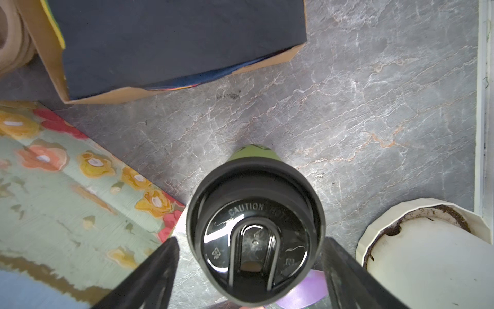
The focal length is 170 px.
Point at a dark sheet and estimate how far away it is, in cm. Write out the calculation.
Position in the image: (136, 43)
Opposite edges: (65, 49), (282, 49)
Apparent size = 282 − 65 = 217 px
Actual size ≈ 17.6 cm
Depth = focal length × actual size ÷ apparent size = 170 × 17.6 ÷ 217 = 13.8 cm
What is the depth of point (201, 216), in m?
0.098
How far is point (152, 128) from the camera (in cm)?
20.9
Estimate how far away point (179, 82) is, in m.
0.157
